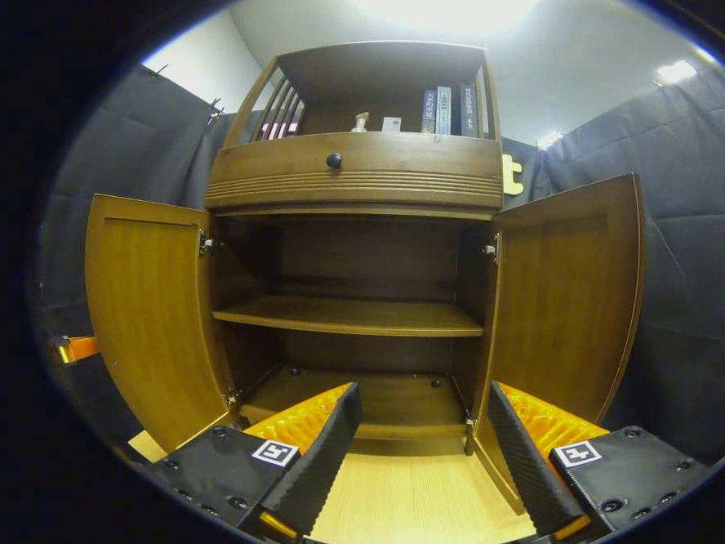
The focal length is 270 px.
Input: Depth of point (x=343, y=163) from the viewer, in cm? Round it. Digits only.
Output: 39
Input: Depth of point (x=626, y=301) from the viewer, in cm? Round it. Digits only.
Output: 12
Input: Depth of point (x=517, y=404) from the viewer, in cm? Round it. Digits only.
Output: 10
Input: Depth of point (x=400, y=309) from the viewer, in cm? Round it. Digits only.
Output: 58
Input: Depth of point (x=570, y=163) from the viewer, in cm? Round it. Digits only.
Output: 91
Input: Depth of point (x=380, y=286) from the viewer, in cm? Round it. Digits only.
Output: 74
